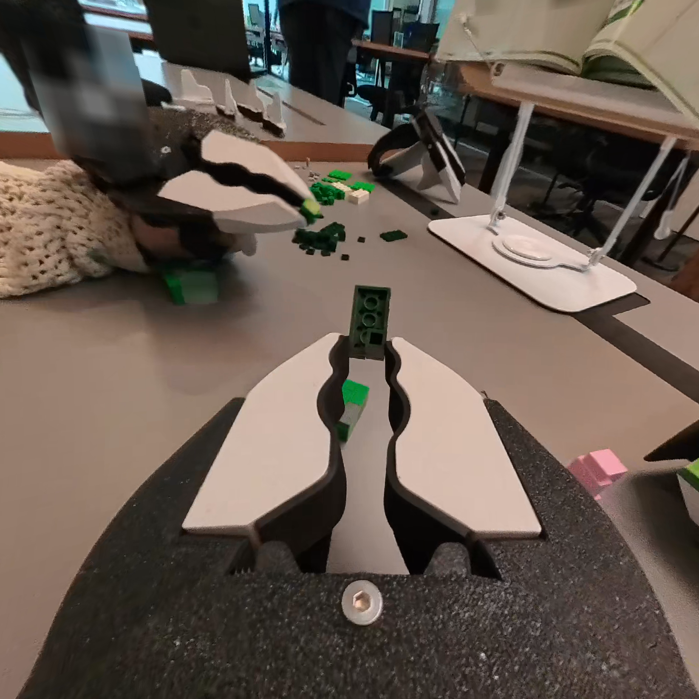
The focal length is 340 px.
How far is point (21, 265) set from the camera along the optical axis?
25.5cm

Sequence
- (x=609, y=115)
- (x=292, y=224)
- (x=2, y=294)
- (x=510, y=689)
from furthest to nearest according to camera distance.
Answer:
(x=609, y=115)
(x=2, y=294)
(x=292, y=224)
(x=510, y=689)

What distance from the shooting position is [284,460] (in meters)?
0.076

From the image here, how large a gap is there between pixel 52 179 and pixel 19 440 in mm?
188

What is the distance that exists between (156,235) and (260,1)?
684.1 cm

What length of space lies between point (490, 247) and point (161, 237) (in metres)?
0.358

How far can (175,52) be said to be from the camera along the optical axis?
1214mm

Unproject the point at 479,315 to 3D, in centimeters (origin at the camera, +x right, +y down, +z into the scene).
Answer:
(12.2, -3.0, 31.3)

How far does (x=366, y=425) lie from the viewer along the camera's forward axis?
20.7cm

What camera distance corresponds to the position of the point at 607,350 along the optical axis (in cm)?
29.2

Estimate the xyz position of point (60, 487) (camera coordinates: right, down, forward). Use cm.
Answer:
(-13.4, 6.5, 16.3)

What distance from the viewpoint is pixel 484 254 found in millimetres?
408

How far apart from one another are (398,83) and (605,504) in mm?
3787

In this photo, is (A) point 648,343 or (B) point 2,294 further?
(A) point 648,343

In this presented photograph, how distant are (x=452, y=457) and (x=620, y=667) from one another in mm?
40

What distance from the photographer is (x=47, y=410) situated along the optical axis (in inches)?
7.66

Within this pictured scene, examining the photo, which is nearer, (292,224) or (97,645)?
(97,645)

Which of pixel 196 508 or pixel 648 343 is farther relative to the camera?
pixel 648 343

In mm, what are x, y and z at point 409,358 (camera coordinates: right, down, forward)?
(20, 3, 111)

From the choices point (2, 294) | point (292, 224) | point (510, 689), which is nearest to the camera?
point (510, 689)

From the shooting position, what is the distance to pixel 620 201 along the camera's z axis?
1996mm

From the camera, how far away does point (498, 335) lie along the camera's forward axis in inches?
11.48

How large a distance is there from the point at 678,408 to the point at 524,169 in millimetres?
4085
